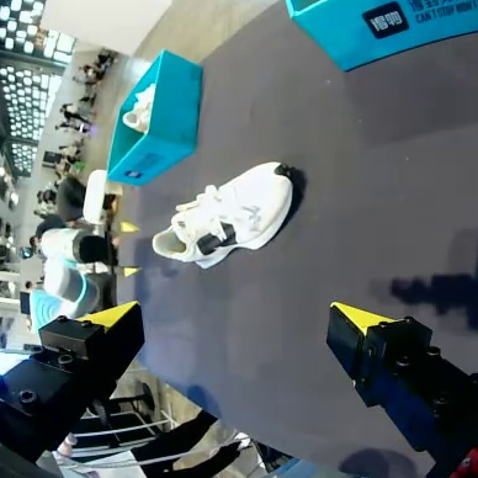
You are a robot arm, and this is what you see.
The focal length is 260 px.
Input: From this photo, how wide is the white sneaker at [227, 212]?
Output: roughly 112 mm
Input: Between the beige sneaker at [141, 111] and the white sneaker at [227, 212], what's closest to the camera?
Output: Pretty sure it's the white sneaker.
